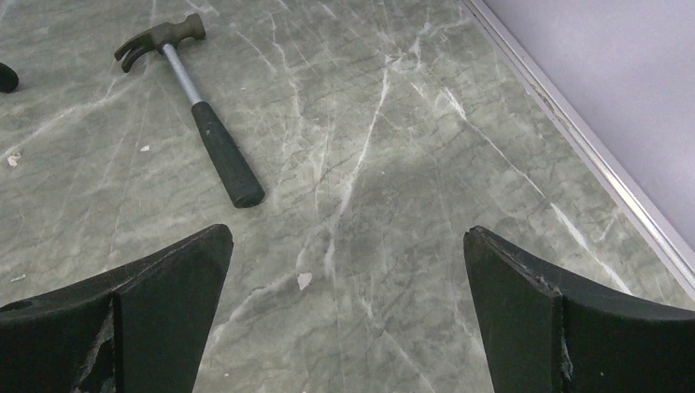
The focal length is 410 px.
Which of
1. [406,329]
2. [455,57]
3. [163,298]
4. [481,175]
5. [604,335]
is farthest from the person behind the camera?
[455,57]

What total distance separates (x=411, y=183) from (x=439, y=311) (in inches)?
3.17

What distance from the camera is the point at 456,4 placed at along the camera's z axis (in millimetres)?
355

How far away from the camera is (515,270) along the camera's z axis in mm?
100

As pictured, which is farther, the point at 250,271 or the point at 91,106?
the point at 91,106

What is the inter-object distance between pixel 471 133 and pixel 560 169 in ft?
0.207

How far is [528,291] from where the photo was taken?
0.302 ft

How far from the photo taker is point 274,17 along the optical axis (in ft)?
1.104

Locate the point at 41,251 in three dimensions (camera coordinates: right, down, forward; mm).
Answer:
(-170, 30, 231)

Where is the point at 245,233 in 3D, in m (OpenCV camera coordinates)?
(-0.058, 0.021, 0.235)

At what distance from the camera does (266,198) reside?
247 mm

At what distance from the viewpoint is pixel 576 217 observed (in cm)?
24.8

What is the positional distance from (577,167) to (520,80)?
3.29 inches

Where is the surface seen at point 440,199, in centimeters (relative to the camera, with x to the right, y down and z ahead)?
(5.8, 0.2, 25.1)

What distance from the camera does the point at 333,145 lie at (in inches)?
10.58

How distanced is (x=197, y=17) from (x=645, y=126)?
1.106 ft

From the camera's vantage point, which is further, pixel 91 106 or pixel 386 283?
pixel 91 106

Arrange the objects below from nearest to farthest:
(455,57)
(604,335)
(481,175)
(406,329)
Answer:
(604,335) < (406,329) < (481,175) < (455,57)

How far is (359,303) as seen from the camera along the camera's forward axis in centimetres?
21.7

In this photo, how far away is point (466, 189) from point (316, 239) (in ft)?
0.328

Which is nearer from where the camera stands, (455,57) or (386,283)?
(386,283)

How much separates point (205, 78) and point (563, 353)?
288mm

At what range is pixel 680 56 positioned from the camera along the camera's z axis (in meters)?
0.244
